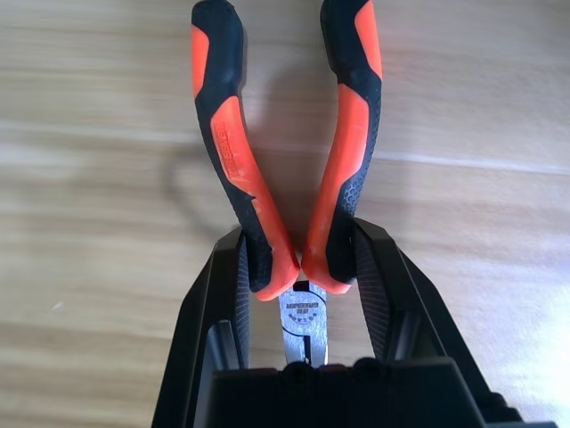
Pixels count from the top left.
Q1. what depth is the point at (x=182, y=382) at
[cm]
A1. 6.7 centimetres.

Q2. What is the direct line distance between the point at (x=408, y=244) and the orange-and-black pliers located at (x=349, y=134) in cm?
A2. 5.6 centimetres.

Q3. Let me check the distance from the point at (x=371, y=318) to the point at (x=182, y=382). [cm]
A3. 5.5 centimetres.

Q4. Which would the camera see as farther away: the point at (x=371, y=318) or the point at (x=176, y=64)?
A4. The point at (x=176, y=64).

